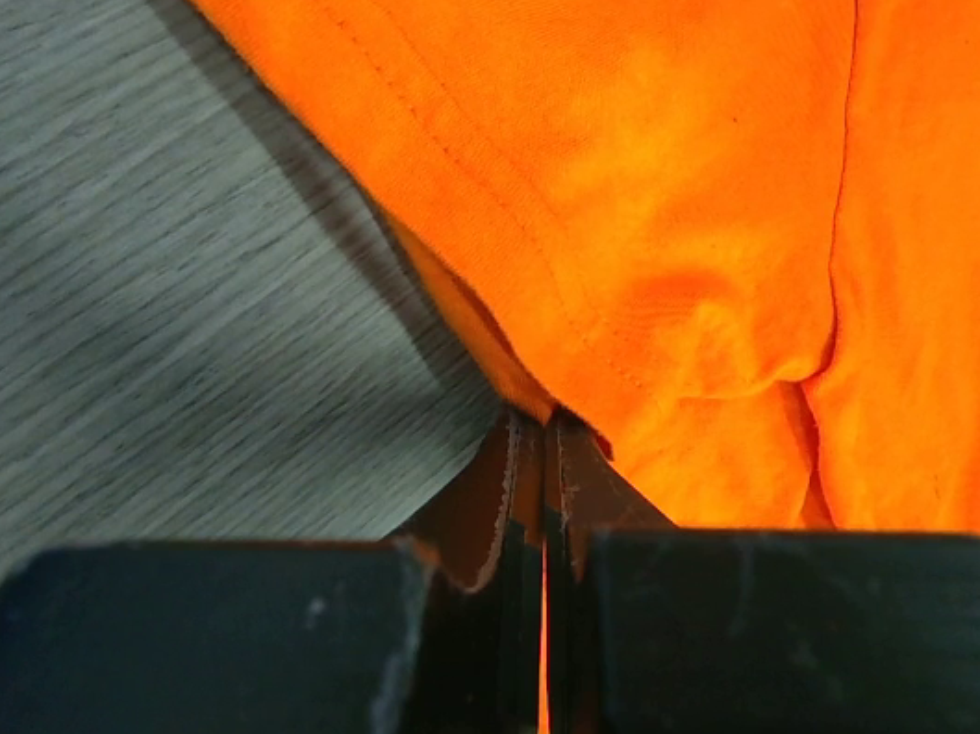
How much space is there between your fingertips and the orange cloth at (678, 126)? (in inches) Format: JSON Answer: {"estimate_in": 2.6}
